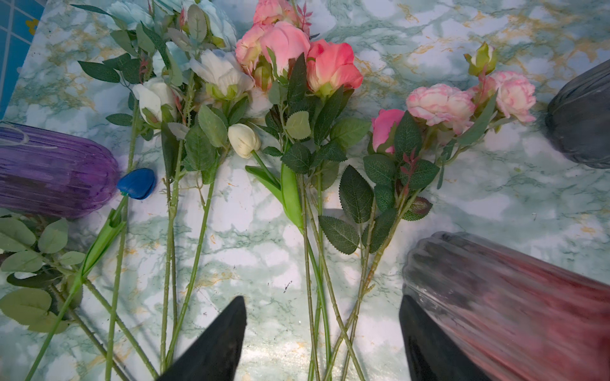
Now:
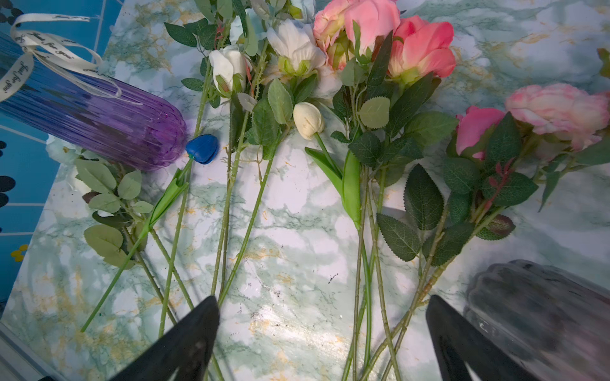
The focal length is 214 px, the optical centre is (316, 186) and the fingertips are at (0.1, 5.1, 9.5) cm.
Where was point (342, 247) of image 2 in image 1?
[292, 254]
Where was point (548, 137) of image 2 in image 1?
[440, 127]
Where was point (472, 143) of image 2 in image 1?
[383, 140]
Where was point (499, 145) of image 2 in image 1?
[404, 138]
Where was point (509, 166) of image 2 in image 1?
[415, 155]
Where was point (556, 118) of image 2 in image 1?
[439, 111]
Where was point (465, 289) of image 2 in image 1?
[402, 268]
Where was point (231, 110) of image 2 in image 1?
[163, 140]
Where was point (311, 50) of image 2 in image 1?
[237, 75]
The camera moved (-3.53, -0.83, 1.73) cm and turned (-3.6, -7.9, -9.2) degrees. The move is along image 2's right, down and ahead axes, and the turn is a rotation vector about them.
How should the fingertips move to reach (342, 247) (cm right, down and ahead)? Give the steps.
In image 1: (292, 254)
Lens distortion: small
Without the rotation = (292, 254) rotated by (3.6, 7.9, 9.2) degrees = (312, 237)
Shift in x = 312 - 342 = -30 px
Pixels from centre = 312 - 316 = -4 px
Depth = (focal length * move right - pixels from centre * move ahead) / shift = (214 * (-3.53) - (-4) * 1.73) / (-30) = (-755.42 - (-6.92)) / (-30) = -748.5 / (-30) = 24.9 cm
Right of the camera: about 3.0 cm
Down from the camera: about 6.6 cm
From the fingertips = (right, down, depth) - fingertips = (3.0, 6.6, 24.9) - (0.1, 5.1, 9.5) = (2.9, 1.5, 15.4) cm
Between the fingers? no
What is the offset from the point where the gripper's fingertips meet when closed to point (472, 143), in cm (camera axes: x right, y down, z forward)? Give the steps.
In image 1: (383, 140)
Lens distortion: small
Without the rotation = (383, 140) rotated by (3.6, 7.9, 9.2) degrees = (427, 137)
Shift in x = 427 - 472 = -45 px
Pixels from centre = 427 - 316 = 111 px
Depth = (focal length * move right - pixels from centre * move ahead) / shift = (214 * (-3.53) - 111 * 1.73) / (-45) = (-755.42 - 192.03) / (-45) = -947.45 / (-45) = 21.1 cm
Right of the camera: about 15.4 cm
Down from the camera: about -4.0 cm
From the fingertips = (right, down, depth) - fingertips = (15.4, -4.0, 21.1) - (0.1, 5.1, 9.5) = (15.3, -9.1, 11.6) cm
Between the fingers? no
